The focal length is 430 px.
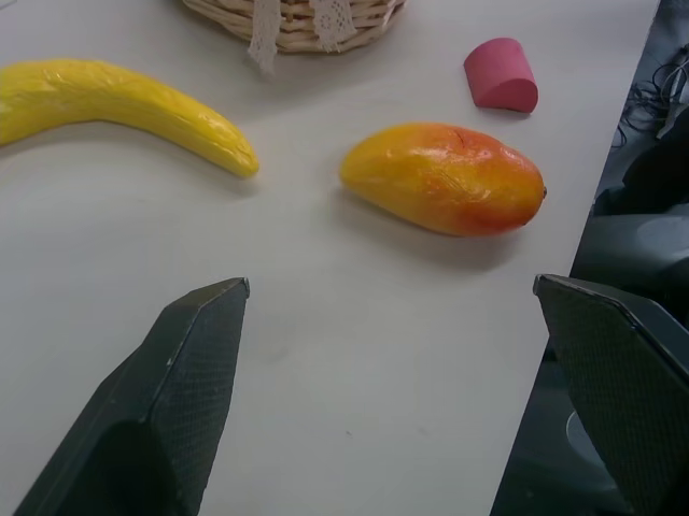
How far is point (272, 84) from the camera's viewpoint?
280 millimetres

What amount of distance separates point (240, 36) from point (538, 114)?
0.223 metres

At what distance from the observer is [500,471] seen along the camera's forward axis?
19.0 cm

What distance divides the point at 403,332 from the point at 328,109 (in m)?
0.155

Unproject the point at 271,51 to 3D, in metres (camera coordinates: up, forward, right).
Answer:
(0.134, 0.272, -0.046)

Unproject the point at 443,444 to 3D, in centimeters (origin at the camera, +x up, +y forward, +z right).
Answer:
(-8.4, 19.2, 4.5)

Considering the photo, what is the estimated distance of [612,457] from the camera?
72 millimetres

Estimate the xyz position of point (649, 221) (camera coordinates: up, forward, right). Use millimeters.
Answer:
(40, 458, 332)

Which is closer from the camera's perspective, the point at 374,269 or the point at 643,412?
the point at 643,412

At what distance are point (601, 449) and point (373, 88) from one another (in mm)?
270

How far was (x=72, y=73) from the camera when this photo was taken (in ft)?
0.731

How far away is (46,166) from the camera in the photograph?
22.3 cm

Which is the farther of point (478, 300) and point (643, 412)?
point (478, 300)

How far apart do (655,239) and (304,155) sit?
39.9 centimetres

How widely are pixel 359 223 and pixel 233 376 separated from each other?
0.525 feet

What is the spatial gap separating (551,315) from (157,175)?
0.686 ft

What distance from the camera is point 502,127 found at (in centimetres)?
30.4

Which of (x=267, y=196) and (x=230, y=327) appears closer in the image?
(x=230, y=327)

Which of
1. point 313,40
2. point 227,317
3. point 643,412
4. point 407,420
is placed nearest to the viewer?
point 643,412

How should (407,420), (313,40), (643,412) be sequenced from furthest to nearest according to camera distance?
(313,40), (407,420), (643,412)

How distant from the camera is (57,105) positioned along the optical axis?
226mm

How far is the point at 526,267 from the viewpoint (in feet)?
0.809

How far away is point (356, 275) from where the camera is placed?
224 millimetres
